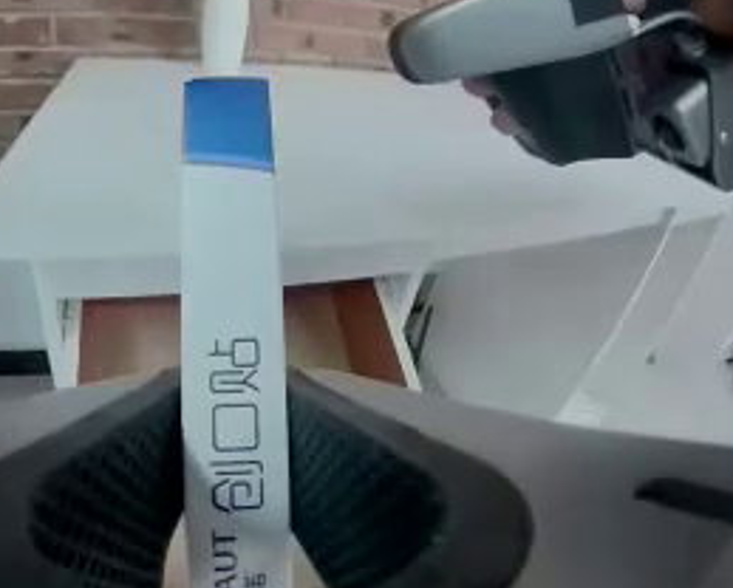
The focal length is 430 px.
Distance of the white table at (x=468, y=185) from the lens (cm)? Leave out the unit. 40.0
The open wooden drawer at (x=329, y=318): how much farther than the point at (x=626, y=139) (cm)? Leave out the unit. 32.7
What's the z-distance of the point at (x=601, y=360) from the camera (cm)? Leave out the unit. 88.5
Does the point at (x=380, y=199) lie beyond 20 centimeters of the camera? Yes.
